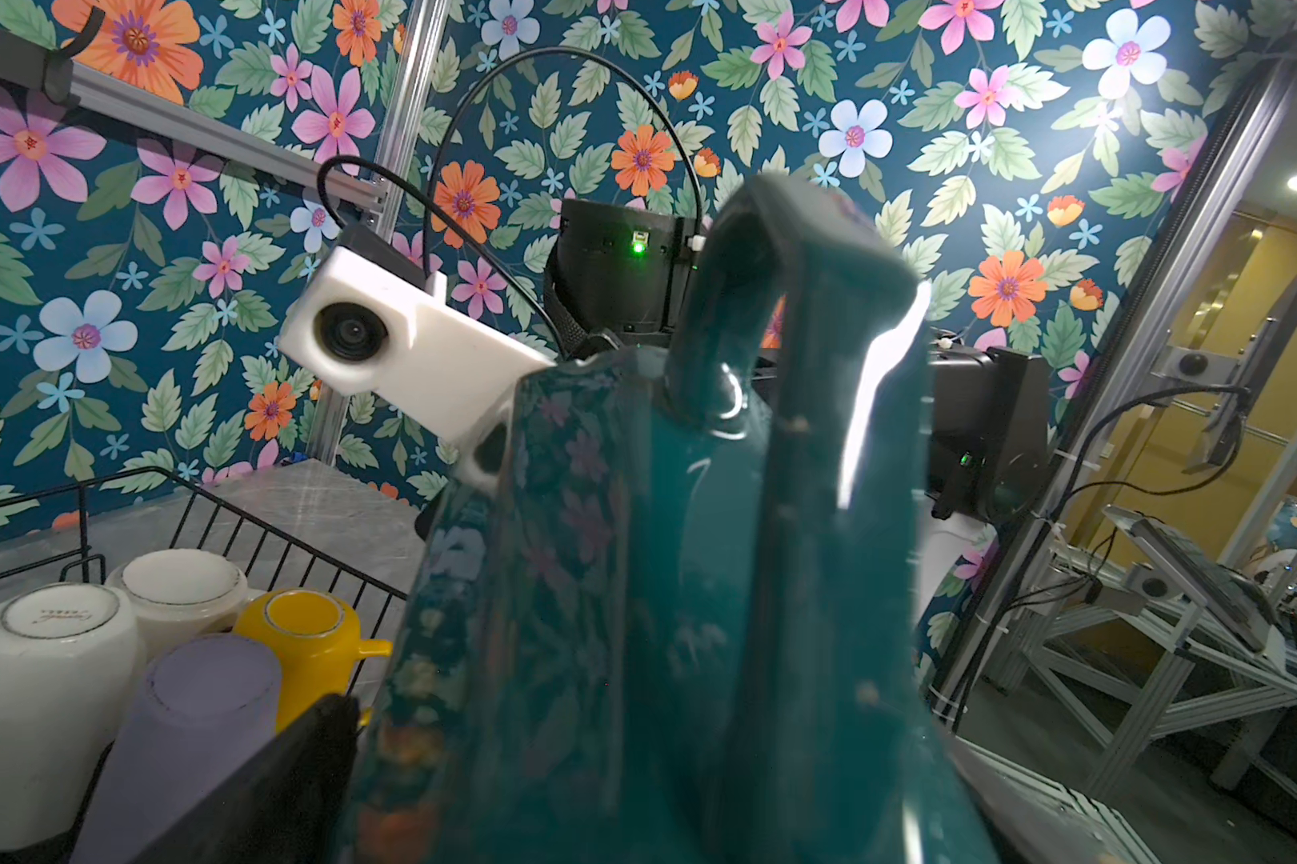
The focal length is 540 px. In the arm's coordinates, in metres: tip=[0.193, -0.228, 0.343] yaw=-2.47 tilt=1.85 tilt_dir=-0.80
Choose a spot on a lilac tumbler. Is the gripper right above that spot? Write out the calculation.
Lilac tumbler: at (187, 730)
Where the gripper would land: (613, 727)
Error right in the image ~ -0.154 m
Error up in the image ~ 0.143 m
Image right, in the arm's axes = (cos(yaw), sin(yaw)) = (cos(-2.47), sin(-2.47)) = (-0.783, -0.622)
Image up, in the arm's axes = (-sin(yaw), cos(yaw)) = (0.622, -0.783)
Move = error right * image right + error up * image up = -0.154 * (-0.783, -0.622) + 0.143 * (0.622, -0.783) = (0.210, -0.016) m
New position = tip + move = (0.193, -0.228) + (0.210, -0.016) = (0.403, -0.244) m
Length of the move = sqrt(0.210**2 + (-0.016)**2) = 0.211 m
Lined up (within 0.02 m)? 0.211 >= 0.02, so no
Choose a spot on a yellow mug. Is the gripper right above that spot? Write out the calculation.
Yellow mug: at (304, 638)
Where the gripper would land: (613, 727)
Error right in the image ~ -0.154 m
Error up in the image ~ 0.249 m
Image right, in the arm's axes = (cos(yaw), sin(yaw)) = (cos(-2.47), sin(-2.47)) = (-0.783, -0.622)
Image up, in the arm's axes = (-sin(yaw), cos(yaw)) = (0.622, -0.783)
Move = error right * image right + error up * image up = -0.154 * (-0.783, -0.622) + 0.249 * (0.622, -0.783) = (0.275, -0.099) m
New position = tip + move = (0.193, -0.228) + (0.275, -0.099) = (0.468, -0.327) m
Length of the move = sqrt(0.275**2 + (-0.099)**2) = 0.292 m
Lined up (within 0.02 m)? 0.292 >= 0.02, so no
